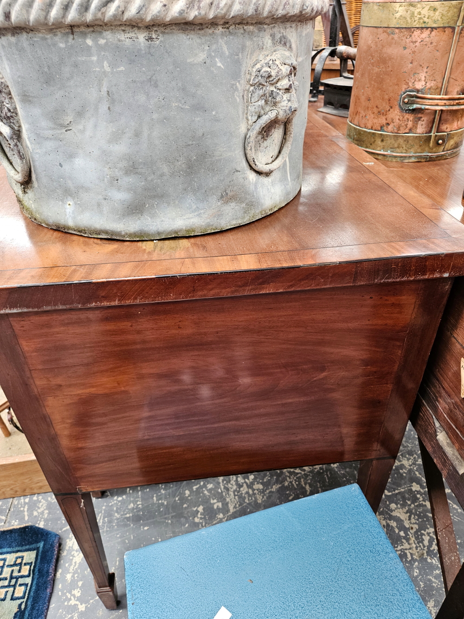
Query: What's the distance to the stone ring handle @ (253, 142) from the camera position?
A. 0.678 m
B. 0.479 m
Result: A.
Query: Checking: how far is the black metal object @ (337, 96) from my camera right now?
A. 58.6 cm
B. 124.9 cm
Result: B.
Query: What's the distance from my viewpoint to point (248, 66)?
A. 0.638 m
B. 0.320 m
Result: A.
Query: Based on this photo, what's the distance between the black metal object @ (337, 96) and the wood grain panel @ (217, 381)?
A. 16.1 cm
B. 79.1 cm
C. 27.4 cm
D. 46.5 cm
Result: B.
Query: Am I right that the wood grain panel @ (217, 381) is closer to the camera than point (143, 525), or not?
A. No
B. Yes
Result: B.
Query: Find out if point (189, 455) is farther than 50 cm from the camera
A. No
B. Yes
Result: B.
